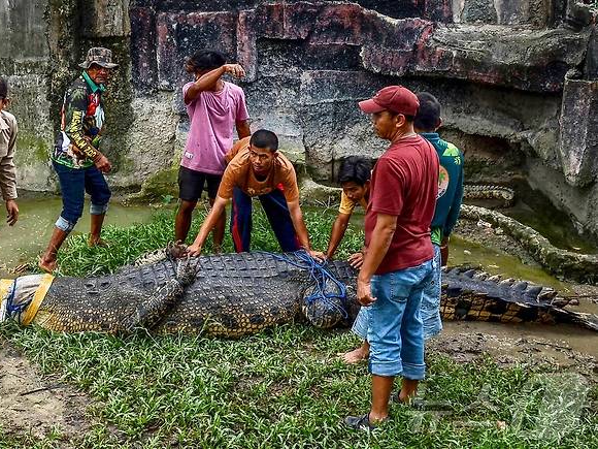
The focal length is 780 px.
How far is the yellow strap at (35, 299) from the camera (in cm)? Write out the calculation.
Opposite edges: (51, 274), (23, 324)
Actual size ≈ 39.2 cm
Apparent size = sqrt((51 - 23)^2 + (324 - 274)^2) = 57 px
Distance = focal length * actual size / apparent size = 780 * 39.2 / 57 = 536.4 cm
